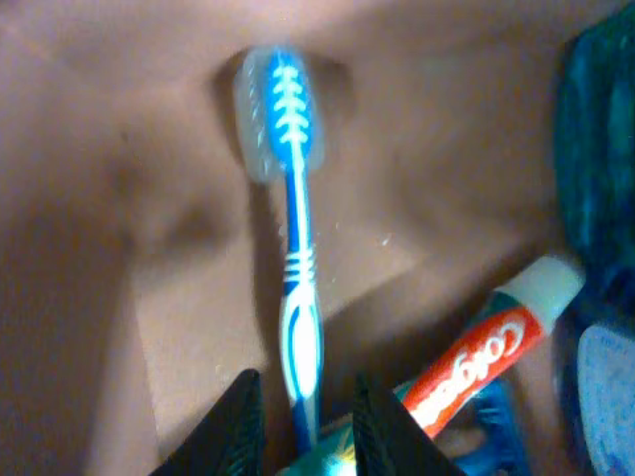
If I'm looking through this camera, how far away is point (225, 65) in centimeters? 13.0 cm.
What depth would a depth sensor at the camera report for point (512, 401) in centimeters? 15.7 cm.
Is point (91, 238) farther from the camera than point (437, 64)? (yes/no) No.
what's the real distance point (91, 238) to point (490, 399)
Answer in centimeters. 14.0 cm.
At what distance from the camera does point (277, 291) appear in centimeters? 14.6 cm.
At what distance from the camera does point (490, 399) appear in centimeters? 15.1 cm.
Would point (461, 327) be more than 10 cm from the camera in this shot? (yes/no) Yes.
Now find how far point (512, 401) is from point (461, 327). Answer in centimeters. 3.5 cm.
